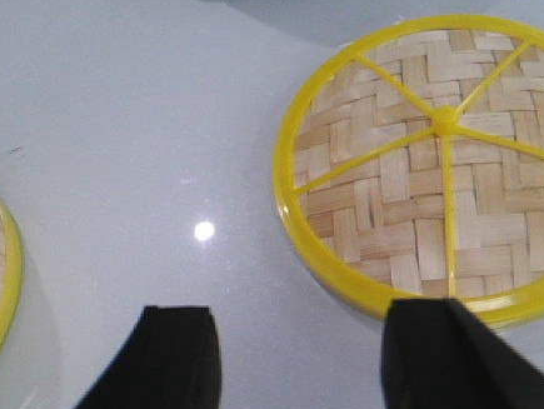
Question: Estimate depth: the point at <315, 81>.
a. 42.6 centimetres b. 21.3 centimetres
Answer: a

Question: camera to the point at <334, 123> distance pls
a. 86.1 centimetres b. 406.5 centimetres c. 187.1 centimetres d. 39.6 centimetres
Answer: d

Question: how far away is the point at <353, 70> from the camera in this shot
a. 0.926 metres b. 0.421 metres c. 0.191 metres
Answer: b

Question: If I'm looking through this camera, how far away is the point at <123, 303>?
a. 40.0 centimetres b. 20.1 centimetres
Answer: a

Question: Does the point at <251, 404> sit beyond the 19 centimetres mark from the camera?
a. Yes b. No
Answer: a

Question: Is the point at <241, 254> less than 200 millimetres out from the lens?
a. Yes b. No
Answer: b

